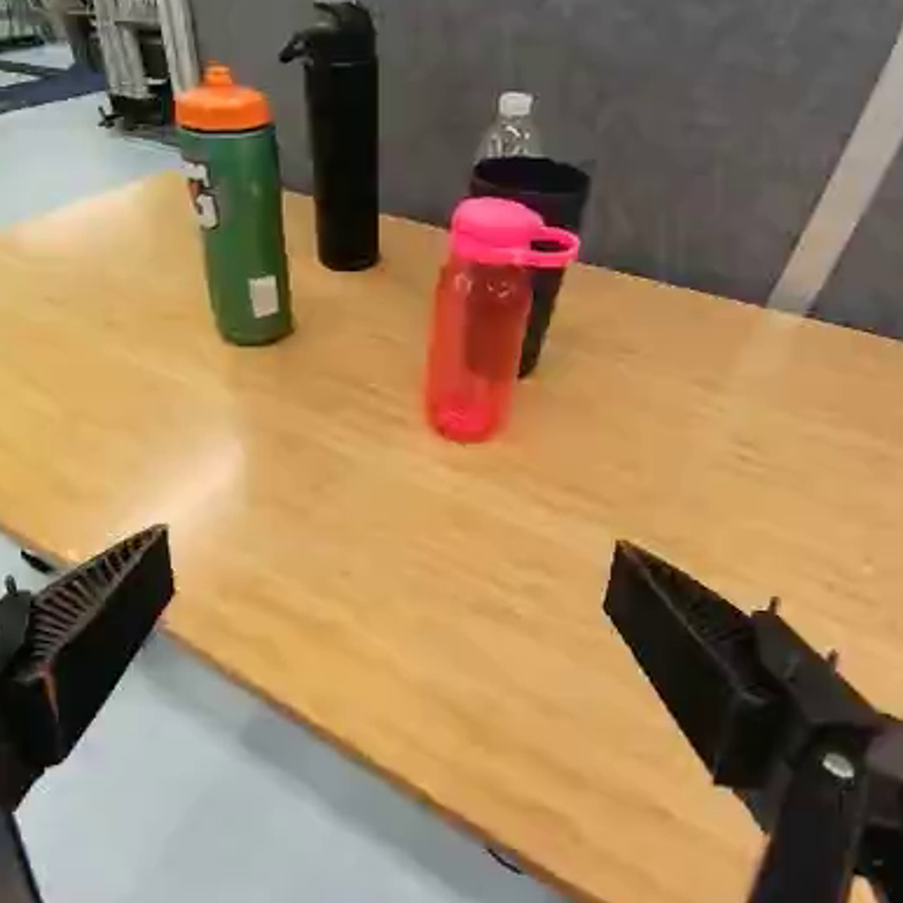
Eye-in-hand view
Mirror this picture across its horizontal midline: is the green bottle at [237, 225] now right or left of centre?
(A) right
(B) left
(B)
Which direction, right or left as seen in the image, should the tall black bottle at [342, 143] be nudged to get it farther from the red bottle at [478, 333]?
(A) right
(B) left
(B)
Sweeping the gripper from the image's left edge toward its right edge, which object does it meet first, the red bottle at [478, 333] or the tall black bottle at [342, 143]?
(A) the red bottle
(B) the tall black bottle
(B)
